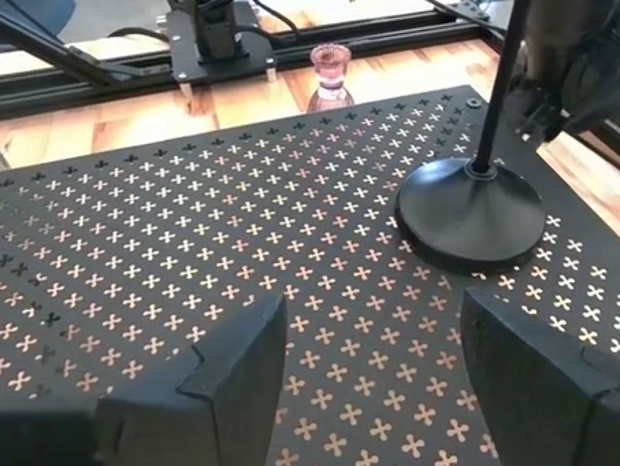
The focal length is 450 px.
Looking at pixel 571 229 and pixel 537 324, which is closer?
pixel 537 324

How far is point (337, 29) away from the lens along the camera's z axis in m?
0.615

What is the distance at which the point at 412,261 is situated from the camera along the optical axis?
0.194 m

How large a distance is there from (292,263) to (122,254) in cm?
7.8

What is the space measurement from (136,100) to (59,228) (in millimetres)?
376

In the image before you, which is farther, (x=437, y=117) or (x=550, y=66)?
(x=550, y=66)

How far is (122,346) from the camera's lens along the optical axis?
0.176m

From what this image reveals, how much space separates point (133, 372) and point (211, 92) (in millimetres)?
448

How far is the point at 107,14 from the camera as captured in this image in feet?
7.591

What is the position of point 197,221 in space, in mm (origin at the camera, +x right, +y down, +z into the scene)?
(-54, -6, 218)

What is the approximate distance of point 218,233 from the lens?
21.2 centimetres

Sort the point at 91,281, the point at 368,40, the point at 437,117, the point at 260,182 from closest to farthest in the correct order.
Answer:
the point at 91,281 → the point at 260,182 → the point at 437,117 → the point at 368,40

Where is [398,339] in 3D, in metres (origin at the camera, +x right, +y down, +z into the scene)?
(0.035, 0.041, 0.169)

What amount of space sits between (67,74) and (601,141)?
62.2 centimetres

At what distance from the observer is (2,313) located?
0.189 meters

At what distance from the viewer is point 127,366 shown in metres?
0.171

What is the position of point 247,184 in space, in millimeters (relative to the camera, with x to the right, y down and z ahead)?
(-33, -26, 234)

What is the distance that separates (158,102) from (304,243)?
16.42 inches

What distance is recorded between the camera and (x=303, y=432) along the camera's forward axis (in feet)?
0.491

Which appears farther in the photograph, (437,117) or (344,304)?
(437,117)

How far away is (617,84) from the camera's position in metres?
0.290

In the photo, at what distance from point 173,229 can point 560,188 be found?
0.637 ft

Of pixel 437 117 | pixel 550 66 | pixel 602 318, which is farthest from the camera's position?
pixel 550 66
